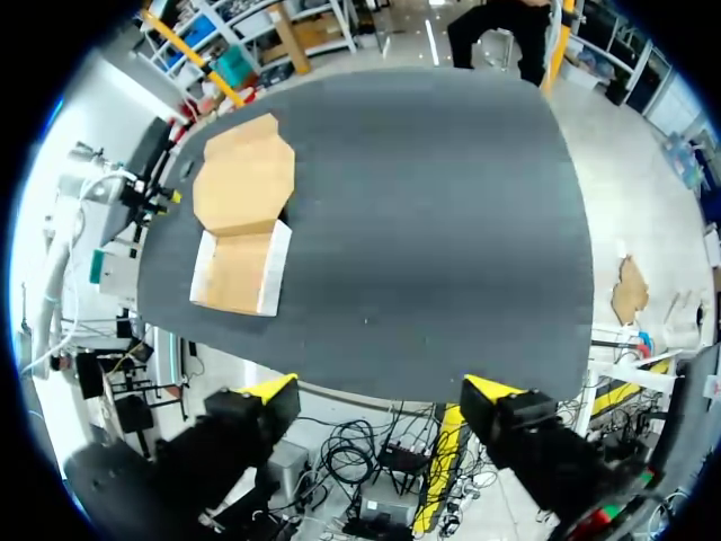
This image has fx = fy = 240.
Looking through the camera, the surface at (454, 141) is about 33 cm away.
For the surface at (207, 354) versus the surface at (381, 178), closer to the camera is the surface at (381, 178).
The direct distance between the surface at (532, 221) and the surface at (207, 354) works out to 183 cm.
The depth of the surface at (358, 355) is 31 cm.
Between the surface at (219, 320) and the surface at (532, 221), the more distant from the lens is the surface at (219, 320).
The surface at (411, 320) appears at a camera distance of 31 cm.
